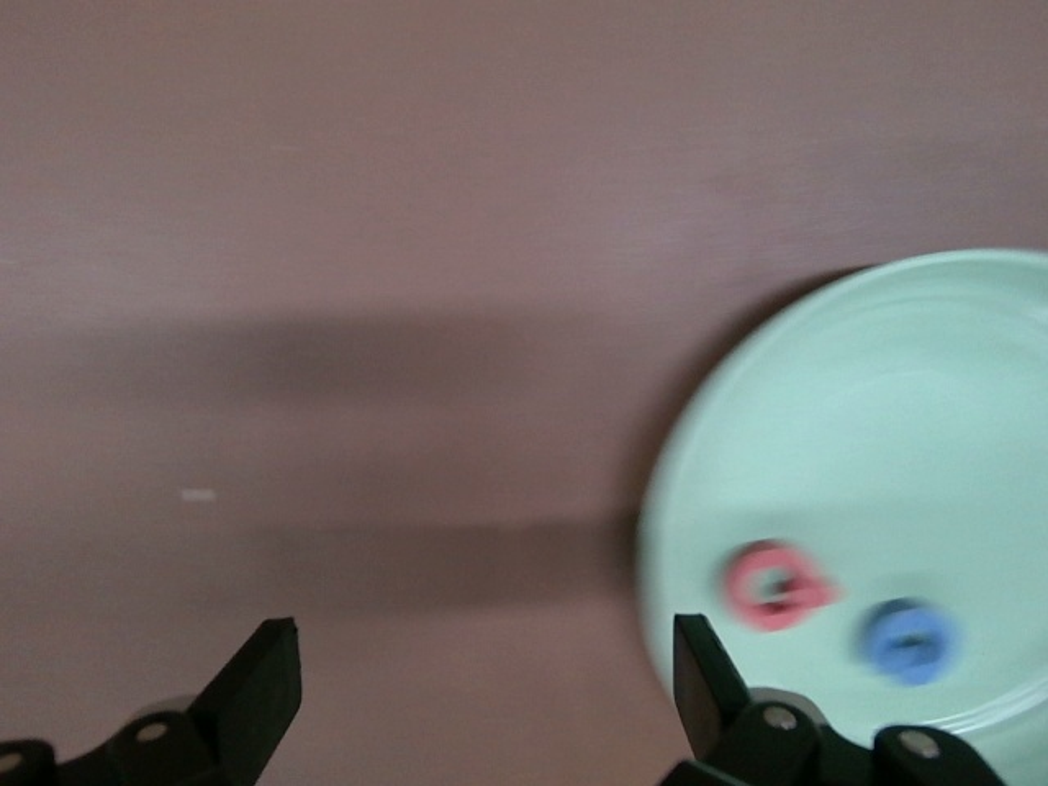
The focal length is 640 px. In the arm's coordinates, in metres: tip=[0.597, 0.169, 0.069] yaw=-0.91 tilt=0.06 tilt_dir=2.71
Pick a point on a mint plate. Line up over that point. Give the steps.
Mint plate: pixel (919, 410)
Going straight down, the gripper lands at: (506, 528)
Error right in the image ≈ 0.146 m
Error up in the image ≈ 0.045 m
Image right, in the arm's axes = (cos(yaw), sin(yaw)) = (cos(-0.91), sin(-0.91)) = (0.614, -0.790)
Image up, in the arm's axes = (-sin(yaw), cos(yaw)) = (0.790, 0.614)
Move = error right · image right + error up · image up = 0.146 · (0.614, -0.790) + 0.045 · (0.790, 0.614) = (0.125, -0.088) m
Goal = tip + move = (0.597, 0.169) + (0.125, -0.088) = (0.722, 0.081) m
Length of the move = √(0.125² + (-0.088)²) = 0.153 m
Lined up to begin with (within 0.02 m)? 0.153 ≥ 0.02, so no
